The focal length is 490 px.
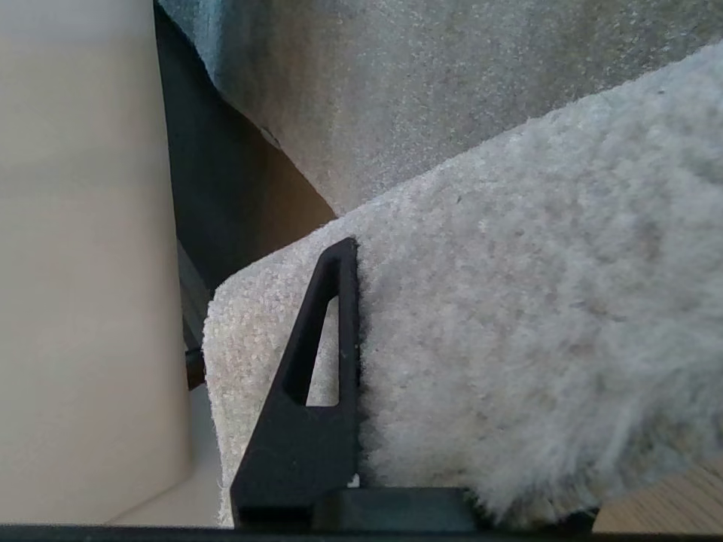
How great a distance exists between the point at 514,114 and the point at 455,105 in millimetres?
36

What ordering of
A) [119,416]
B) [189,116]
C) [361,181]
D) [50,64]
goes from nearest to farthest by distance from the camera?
1. [50,64]
2. [361,181]
3. [119,416]
4. [189,116]

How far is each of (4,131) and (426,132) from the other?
8.22 inches

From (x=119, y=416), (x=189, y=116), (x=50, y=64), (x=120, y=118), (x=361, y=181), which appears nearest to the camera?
(x=50, y=64)

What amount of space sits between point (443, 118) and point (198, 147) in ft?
1.36

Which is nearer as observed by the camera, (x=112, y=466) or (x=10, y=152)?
(x=10, y=152)

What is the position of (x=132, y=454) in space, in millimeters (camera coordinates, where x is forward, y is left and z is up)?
(467, 225, -180)

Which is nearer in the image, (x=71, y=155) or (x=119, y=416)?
(x=71, y=155)

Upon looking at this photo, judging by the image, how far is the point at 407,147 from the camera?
29.6 centimetres

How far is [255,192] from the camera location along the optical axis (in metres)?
0.51

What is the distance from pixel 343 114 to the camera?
13.29 inches

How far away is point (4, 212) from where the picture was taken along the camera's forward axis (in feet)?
0.76

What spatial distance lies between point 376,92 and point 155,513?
0.60 metres

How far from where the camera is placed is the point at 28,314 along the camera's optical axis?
0.28 meters

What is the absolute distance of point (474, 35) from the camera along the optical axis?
0.24m

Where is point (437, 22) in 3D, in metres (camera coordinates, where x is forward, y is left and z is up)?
(0.255, -0.040, 0.131)

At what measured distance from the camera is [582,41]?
202 mm

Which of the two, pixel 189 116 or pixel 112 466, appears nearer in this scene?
pixel 112 466

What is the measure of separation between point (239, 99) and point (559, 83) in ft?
1.03

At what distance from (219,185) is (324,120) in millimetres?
271

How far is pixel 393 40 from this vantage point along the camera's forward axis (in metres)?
0.28

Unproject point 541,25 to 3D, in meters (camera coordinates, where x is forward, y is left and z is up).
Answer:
(0.213, -0.079, 0.107)

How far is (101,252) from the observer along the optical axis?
28.2 cm
